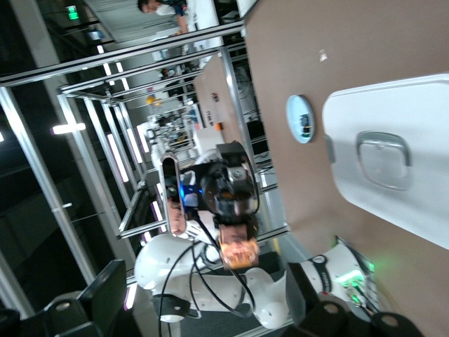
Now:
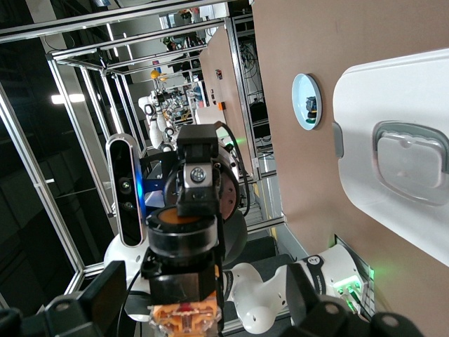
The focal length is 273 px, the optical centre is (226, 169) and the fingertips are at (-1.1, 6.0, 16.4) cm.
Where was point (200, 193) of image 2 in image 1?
[240, 183]
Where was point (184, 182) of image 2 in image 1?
[229, 178]
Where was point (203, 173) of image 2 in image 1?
[240, 171]
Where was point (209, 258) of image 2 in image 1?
[249, 218]
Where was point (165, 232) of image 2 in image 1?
[227, 201]
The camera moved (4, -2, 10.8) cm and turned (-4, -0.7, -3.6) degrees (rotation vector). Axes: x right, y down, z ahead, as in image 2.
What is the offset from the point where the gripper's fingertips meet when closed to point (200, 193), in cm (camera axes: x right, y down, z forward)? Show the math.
In image 1: (240, 183)
Lens distortion: small
Without the rotation = (240, 183) rotated by (4, 0.7, 3.6) degrees = (243, 165)
Parallax in x = 243 - 200 = 43 px
Pixels from centre = 243 - 226 = 17 px
Depth = (focal length · move right - pixels from centre · move ahead) / parallax = (273 · 4 - 17 · 10.8) / 43 = (1092 - 183.6) / 43 = 908.4 / 43 = 21.1 cm
Right of the camera = (x - centre x) · depth / focal length = (200 - 226) · 21.1 / 273 = -2.0 cm
Down from the camera = (y - centre y) · depth / focal length = (193 - 169) · 21.1 / 273 = 1.9 cm
From the fingertips = (right, down, depth) - fingertips = (-2.0, 1.9, 21.1) - (-1.1, 6.0, 16.4) = (-0.9, -4.1, 4.7) cm
Between the fingers? no
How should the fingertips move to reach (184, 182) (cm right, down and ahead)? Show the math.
In image 1: (229, 178)
Lens distortion: small
Without the rotation = (229, 178) rotated by (4, 0.7, 3.6) degrees = (232, 159)
Parallax in x = 232 - 184 = 48 px
Pixels from centre = 232 - 226 = 6 px
Depth = (focal length · move right - pixels from centre · move ahead) / parallax = (273 · 4 - 6 · 10.8) / 48 = (1092 - 64.8) / 48 = 1027.2 / 48 = 21.4 cm
Right of the camera = (x - centre x) · depth / focal length = (184 - 226) · 21.4 / 273 = -3.3 cm
Down from the camera = (y - centre y) · depth / focal length = (182 - 169) · 21.4 / 273 = 1.0 cm
From the fingertips = (right, down, depth) - fingertips = (-3.3, 1.0, 21.4) - (-1.1, 6.0, 16.4) = (-2.2, -5.0, 5.0) cm
Between the fingers? no
